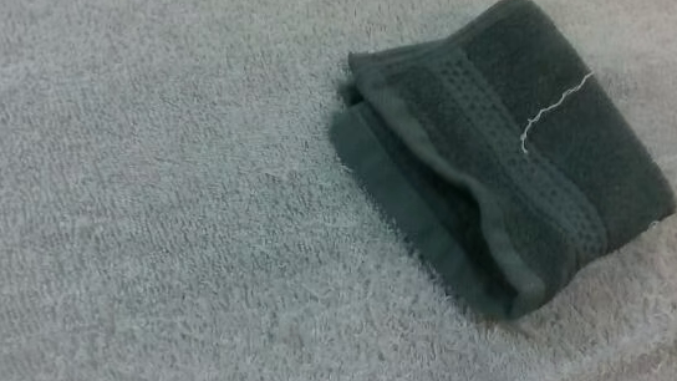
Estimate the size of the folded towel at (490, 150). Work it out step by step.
Actual span ≈ 12.9 cm
Edge pixels: (415, 44), (577, 271)
Span in pixels = sqrt((577 - 415)^2 + (271 - 44)^2) = 279 px
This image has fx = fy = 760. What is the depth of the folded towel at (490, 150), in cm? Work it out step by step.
Depth = focal length * actual span / span in pixels = 760 * 12.9 / 279 = 35.1 cm
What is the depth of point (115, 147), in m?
0.285
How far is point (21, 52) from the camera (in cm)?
28.1
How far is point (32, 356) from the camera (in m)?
0.247
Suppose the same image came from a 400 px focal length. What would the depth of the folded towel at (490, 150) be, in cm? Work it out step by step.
Depth = focal length * actual span / span in pixels = 400 * 12.9 / 279 = 18.5 cm
